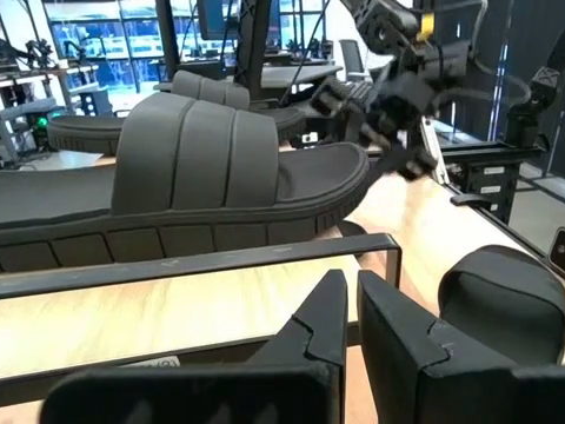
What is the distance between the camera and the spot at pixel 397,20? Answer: About 0.484 meters.
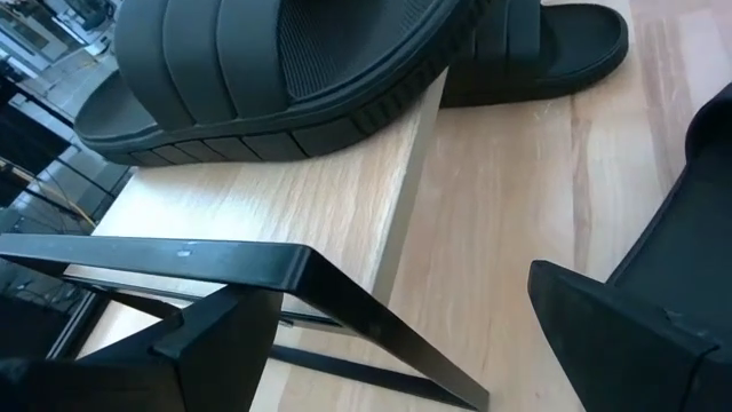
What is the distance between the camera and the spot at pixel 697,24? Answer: About 0.278 meters.
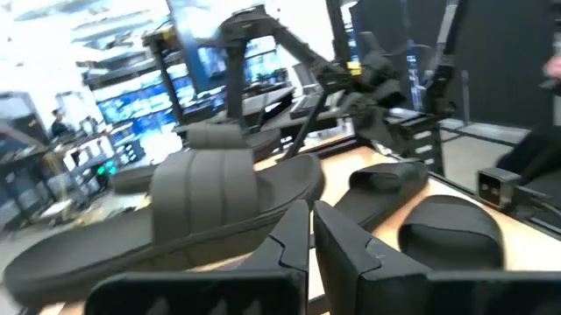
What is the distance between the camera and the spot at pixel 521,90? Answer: About 2.319 meters.
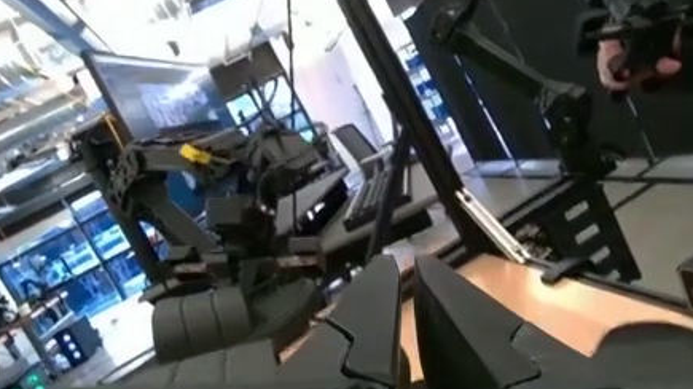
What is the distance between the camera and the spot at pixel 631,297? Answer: About 0.518 meters.
